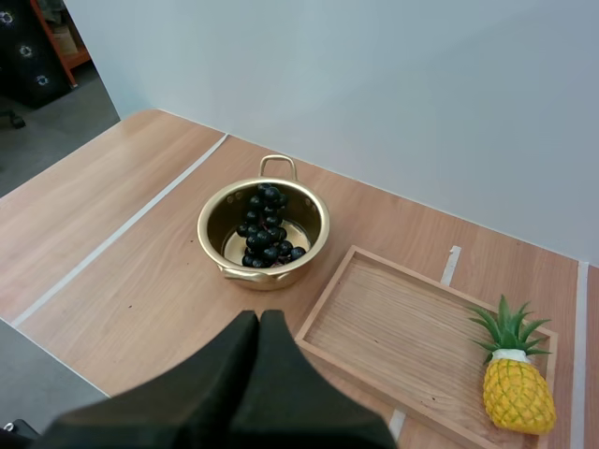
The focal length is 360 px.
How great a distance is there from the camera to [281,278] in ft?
1.386

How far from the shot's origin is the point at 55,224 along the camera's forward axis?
0.544m

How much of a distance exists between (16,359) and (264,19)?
1227mm

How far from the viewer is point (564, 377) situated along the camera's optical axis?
0.402 meters

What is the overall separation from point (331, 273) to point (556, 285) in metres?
0.301

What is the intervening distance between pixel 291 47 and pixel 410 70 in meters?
0.169

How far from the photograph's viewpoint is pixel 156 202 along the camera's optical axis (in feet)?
1.896

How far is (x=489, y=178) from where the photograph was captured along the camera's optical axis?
0.492 meters

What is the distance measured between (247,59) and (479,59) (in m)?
0.329

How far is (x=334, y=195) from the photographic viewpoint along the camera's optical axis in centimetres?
59.1

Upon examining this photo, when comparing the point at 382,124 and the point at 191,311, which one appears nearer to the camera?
the point at 191,311

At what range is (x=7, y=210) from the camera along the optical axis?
562 millimetres

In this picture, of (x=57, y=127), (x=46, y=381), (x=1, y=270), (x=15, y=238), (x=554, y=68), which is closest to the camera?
(x=554, y=68)

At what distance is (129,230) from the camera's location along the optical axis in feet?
1.768

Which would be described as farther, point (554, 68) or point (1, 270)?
point (1, 270)

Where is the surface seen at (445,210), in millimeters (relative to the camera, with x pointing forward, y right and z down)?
(567, 222, -27)

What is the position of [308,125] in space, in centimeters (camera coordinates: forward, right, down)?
(58.7, 0.8, -16.5)
